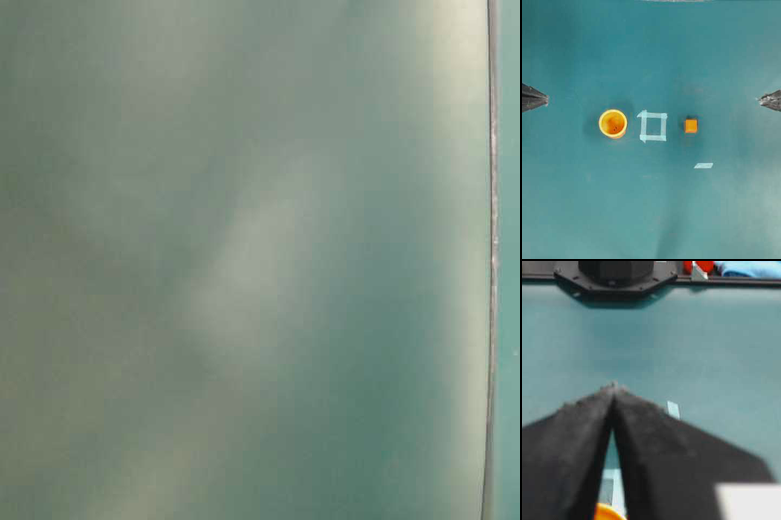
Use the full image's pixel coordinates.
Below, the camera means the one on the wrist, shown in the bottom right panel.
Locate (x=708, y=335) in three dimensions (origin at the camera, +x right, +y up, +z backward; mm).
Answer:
(83, 80, -704)

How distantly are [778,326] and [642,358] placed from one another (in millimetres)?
234

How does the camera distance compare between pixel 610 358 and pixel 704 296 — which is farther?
pixel 704 296

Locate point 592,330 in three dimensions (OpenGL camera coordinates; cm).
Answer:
(-8.7, 8.9, -69.5)

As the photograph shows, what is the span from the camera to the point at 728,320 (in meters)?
0.74

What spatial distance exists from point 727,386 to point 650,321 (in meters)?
0.19

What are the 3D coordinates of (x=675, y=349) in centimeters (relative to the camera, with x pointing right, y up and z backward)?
(3.4, 5.8, -66.6)

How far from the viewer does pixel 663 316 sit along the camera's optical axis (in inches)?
29.27

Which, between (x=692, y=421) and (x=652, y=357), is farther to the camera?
(x=652, y=357)

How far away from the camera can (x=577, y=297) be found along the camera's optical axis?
77.8 cm

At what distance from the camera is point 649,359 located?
0.64 m

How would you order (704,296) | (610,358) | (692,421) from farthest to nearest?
(704,296) → (610,358) → (692,421)

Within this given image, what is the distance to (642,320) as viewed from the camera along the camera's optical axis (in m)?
0.73

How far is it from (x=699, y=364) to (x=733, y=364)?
4.6cm

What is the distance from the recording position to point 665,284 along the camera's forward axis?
0.80 meters

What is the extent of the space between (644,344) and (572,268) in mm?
220

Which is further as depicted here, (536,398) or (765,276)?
(765,276)

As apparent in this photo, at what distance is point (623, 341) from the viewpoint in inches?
26.56

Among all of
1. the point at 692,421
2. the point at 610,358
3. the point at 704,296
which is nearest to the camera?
the point at 692,421

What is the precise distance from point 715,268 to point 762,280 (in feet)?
0.30

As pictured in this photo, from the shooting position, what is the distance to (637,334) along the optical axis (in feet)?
2.27

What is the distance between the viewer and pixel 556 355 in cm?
63.4

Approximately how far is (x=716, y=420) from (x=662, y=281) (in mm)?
316
